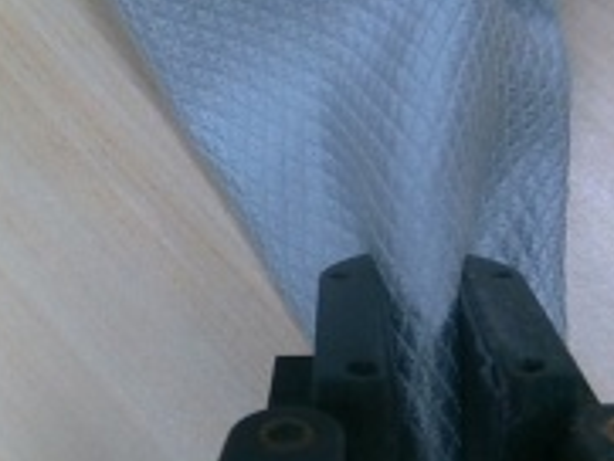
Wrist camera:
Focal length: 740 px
I want to know how far the grey cloth at (x=361, y=55) is from the camera. Roughly is fine. Tell me briefly.
Answer:
The depth is 104 mm.
So how far away from us is the spot at pixel (x=507, y=232) in this picture? Roughly is fine. Tell me briefly.
Answer:
I'd estimate 97 mm.
Which one is deeper in the image, the spot at pixel (x=150, y=130) or the spot at pixel (x=398, y=323)? Tell me briefly.
Answer:
The spot at pixel (x=150, y=130) is farther.
Which one's further back, the spot at pixel (x=432, y=445) or the spot at pixel (x=323, y=445)? Tell me briefly.
Answer:
The spot at pixel (x=432, y=445) is farther.
Report the depth value at the spot at pixel (x=469, y=357). Roughly is fine. Tell me briefly.
Answer:
Its depth is about 85 mm.
What's the spatial distance between the spot at pixel (x=432, y=445) and the grey cloth at (x=361, y=55)? Roughly is fine. Tell me briefly.
Answer:
Roughly 53 mm.
